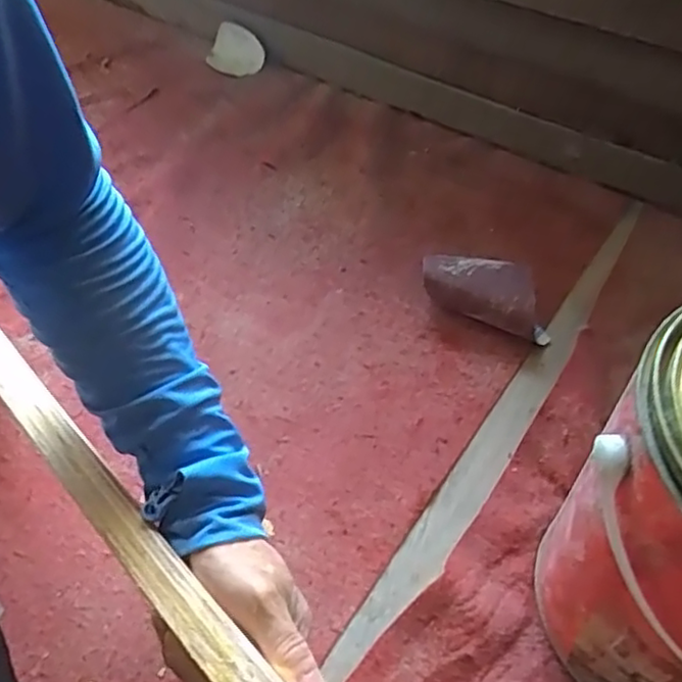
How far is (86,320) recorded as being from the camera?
37.4 cm

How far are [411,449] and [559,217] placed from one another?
1.123ft

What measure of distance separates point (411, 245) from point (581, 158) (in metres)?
0.233

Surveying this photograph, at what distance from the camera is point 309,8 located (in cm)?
83.1

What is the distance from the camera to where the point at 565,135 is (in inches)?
30.06

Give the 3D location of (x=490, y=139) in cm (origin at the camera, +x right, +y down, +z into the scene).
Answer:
(18.7, -25.2, 82.5)

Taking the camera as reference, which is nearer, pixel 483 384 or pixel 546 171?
pixel 483 384

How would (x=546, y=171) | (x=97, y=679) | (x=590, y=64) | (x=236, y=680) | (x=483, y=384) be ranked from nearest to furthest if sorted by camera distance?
(x=236, y=680), (x=97, y=679), (x=483, y=384), (x=590, y=64), (x=546, y=171)

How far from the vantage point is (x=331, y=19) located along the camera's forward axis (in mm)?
835

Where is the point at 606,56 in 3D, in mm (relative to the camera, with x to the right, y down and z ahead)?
(261, -279, 646)

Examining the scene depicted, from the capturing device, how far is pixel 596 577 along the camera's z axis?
0.365 m

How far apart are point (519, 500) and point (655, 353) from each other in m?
0.243

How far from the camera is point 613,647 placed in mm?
380

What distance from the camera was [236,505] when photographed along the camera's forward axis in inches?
15.27

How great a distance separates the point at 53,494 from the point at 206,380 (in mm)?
228

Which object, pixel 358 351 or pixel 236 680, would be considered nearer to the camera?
pixel 236 680

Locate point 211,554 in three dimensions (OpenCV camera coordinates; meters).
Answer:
(-0.072, 0.119, 0.367)

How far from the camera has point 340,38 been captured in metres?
0.859

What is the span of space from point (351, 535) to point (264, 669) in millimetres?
182

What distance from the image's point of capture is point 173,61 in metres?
0.954

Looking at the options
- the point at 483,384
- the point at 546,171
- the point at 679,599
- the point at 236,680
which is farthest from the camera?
the point at 546,171

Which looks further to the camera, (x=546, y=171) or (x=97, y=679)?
(x=546, y=171)

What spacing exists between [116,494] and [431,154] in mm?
565
